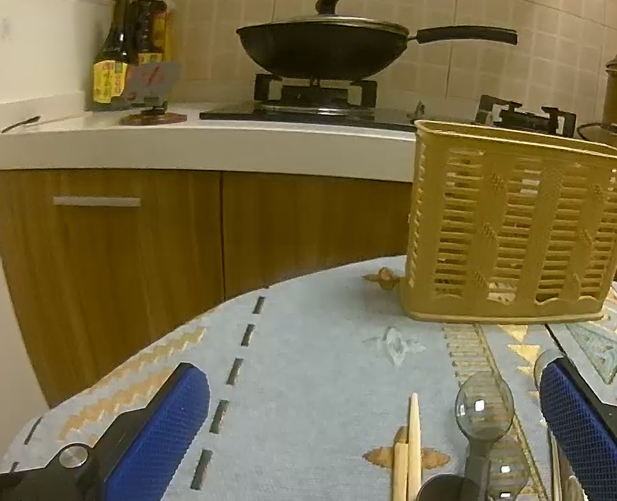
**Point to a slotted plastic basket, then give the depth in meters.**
[521, 224], 0.276 m

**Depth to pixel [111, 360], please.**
0.610 m

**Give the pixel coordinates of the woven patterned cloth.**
[307, 414]

